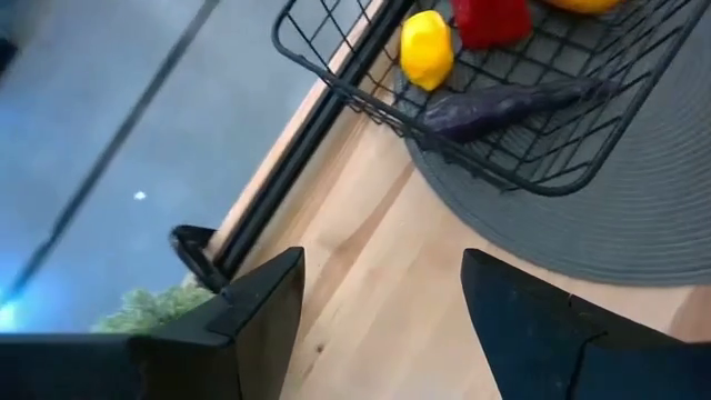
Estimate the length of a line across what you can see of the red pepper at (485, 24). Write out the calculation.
Physical span ≈ 6.2 cm
Edge pixels: (457, 24), (530, 24)
Span in pixels = 530 - 457 = 73 px
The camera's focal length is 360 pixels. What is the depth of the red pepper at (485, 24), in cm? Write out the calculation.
Depth = focal length * physical span / span in pixels = 360 * 6.2 / 73 = 30.6 cm
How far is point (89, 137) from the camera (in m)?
1.635
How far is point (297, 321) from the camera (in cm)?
9.6
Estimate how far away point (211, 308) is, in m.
0.068
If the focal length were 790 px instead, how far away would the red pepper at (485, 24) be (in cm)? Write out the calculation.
Depth = focal length * physical span / span in pixels = 790 * 6.2 / 73 = 67.1 cm
